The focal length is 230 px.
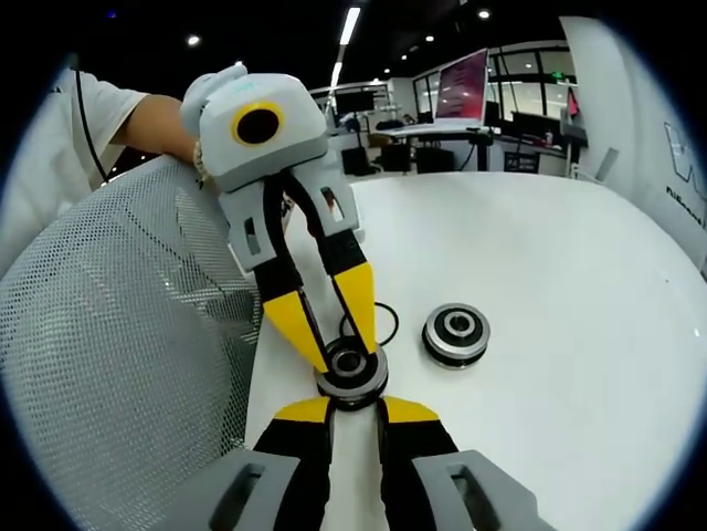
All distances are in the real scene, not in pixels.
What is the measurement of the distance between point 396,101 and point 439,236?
462.1cm

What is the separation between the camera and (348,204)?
0.439ft

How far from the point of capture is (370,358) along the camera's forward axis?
0.13m

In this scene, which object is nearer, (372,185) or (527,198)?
(527,198)

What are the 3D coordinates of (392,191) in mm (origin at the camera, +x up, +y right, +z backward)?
(157, 64, -386)

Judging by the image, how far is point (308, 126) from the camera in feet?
0.35

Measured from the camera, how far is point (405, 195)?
0.37 metres

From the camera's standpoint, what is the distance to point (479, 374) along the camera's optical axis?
12.3cm

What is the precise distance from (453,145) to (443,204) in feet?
5.70

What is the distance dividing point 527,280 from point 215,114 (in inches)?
10.28

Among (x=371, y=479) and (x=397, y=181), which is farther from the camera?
(x=397, y=181)

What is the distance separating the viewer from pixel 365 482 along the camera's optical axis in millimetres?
87

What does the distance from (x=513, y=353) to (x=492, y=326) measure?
2.7 centimetres

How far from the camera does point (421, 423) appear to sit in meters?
0.08

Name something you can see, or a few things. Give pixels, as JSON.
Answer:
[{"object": "monitor", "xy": [461, 83]}]

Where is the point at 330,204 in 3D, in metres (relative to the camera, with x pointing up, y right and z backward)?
(0.049, -0.016, -0.141)

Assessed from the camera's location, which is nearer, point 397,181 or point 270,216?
point 270,216

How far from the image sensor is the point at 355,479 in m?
0.09
